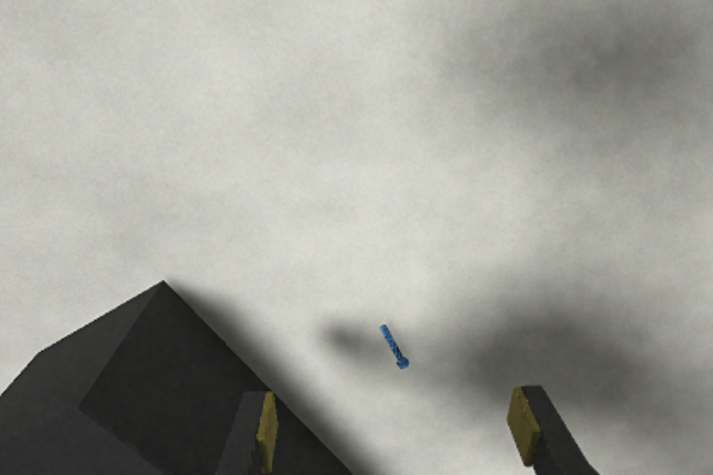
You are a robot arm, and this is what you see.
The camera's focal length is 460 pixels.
**camera image wise should i go up or down to be aiming at the point at (652, 217)**
up

**Relative to the fingertips, is the point at (272, 310) or the bolt seen at (394, 347) nearer?**
bolt seen at (394, 347)

**From the wrist camera view, how far is the box seen at (146, 455) from the fingertips in millimetres? Digits only.**
75

**do i go right to grab the point at (652, 217)? (yes/no)**
yes

**Along the approach axis only, how far from the fingertips to the point at (652, 217) in millimetres? Digits only.**
42

